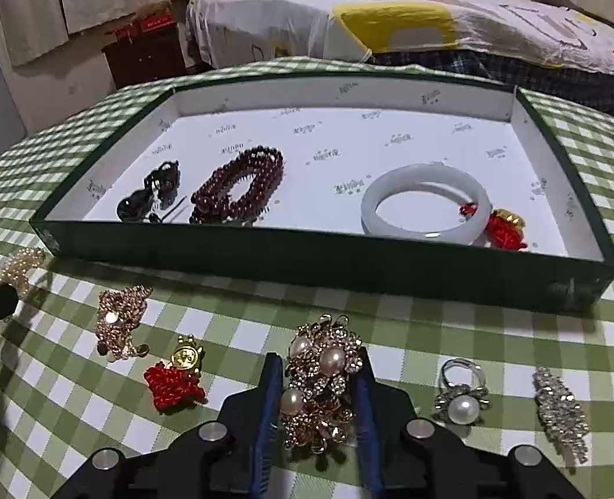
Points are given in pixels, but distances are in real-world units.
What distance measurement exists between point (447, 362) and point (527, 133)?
0.669 feet

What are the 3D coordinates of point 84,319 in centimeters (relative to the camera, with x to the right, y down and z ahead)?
(-12.3, 3.6, 16.7)

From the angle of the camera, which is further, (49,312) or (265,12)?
(265,12)

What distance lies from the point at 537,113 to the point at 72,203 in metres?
0.347

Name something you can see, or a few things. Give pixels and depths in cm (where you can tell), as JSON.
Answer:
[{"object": "red-brown bead bracelet", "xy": [238, 187]}, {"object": "pearl ring", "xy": [463, 394]}, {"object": "red knot charm", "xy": [507, 228], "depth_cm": 16.2}, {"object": "dark bead bracelet", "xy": [154, 193]}, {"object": "tray", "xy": [326, 255], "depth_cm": 14.5}, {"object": "white jade bangle", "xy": [428, 202]}]

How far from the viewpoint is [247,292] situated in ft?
0.551

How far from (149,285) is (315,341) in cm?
10.5

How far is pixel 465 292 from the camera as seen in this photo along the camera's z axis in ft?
0.470

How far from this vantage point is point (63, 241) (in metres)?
0.188

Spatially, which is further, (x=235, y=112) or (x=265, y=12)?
(x=265, y=12)

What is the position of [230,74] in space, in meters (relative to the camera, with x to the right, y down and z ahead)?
(-0.102, -0.233, 0.429)

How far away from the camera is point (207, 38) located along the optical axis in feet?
4.739

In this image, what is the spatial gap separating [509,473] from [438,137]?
243 mm

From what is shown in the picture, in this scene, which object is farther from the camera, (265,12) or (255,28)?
(255,28)

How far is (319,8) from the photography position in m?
0.470

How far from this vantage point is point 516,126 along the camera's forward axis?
25.0cm

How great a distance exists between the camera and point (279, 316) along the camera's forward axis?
15.6cm

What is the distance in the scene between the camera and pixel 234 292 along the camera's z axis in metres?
0.168
